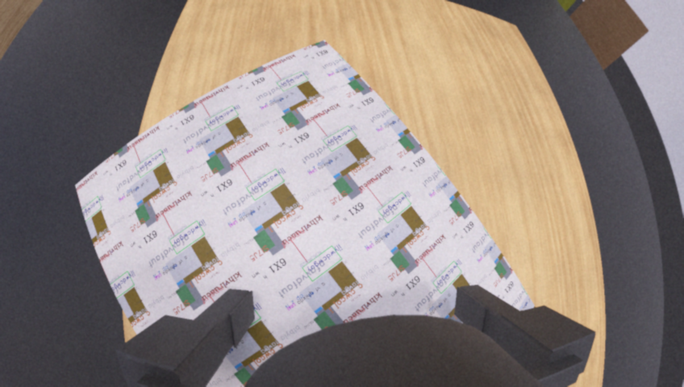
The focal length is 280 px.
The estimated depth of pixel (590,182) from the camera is 21.5 cm.
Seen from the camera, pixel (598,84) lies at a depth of 30.4 cm.
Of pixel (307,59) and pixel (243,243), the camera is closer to pixel (243,243).
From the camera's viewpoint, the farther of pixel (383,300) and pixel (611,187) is pixel (611,187).
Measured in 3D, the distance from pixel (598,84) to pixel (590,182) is 25.7 cm.
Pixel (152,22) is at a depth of 17.7 cm.
